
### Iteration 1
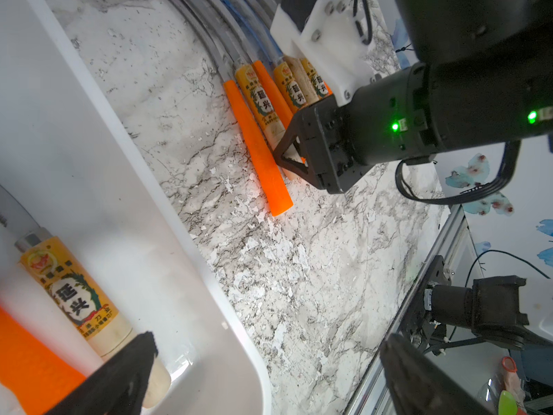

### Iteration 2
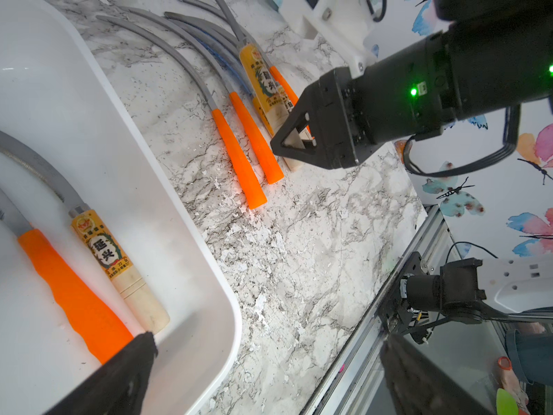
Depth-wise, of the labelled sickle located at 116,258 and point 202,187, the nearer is the labelled sickle located at 116,258.
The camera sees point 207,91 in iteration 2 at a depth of 0.335 m.
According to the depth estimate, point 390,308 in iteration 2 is 0.451 m from the camera.
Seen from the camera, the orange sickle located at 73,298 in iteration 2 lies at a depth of 0.192 m.
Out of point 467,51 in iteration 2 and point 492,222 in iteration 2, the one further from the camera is point 492,222 in iteration 2.
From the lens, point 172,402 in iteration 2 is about 0.196 m away.
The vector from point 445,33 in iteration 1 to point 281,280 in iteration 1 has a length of 0.232 m.
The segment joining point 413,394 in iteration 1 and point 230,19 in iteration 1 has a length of 0.336 m.
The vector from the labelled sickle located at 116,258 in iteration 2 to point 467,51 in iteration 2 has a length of 0.290 m.
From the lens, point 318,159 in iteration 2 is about 0.194 m away.
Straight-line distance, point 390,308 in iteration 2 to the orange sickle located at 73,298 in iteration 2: 0.483 m.
